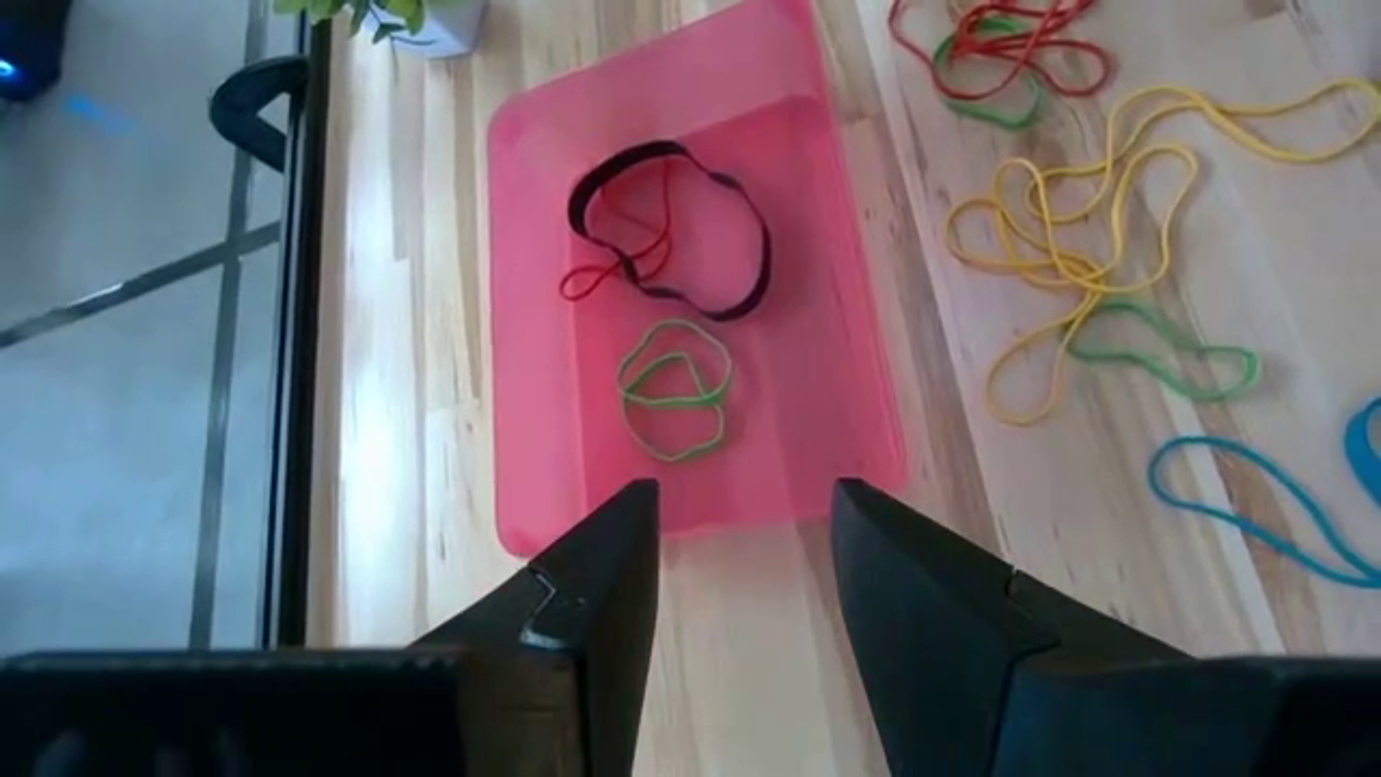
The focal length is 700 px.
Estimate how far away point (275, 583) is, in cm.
43.5
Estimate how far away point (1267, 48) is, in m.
0.315
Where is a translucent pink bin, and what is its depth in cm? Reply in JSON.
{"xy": [721, 87], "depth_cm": 39.4}
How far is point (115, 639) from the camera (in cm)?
187.5
